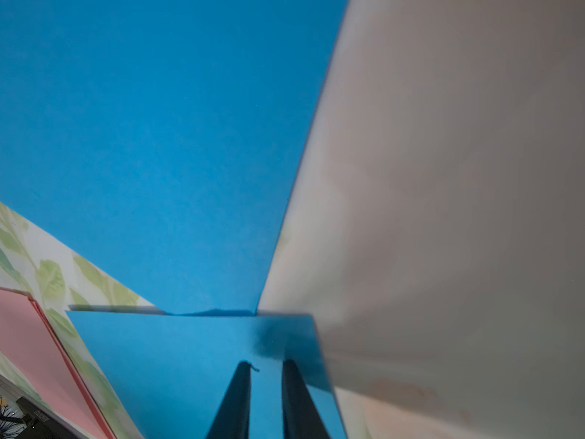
1. How much space is there between your fingertips and the half-hidden bright blue paper sheet near [168, 360]?
~78 mm.
2. How far left or right should I steer the arm to line up with the pink paper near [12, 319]?
Left by 266 mm.
3. Determine if the end effector, advanced 90 mm along its pointing direction, would still be short of the pink paper.
Yes.
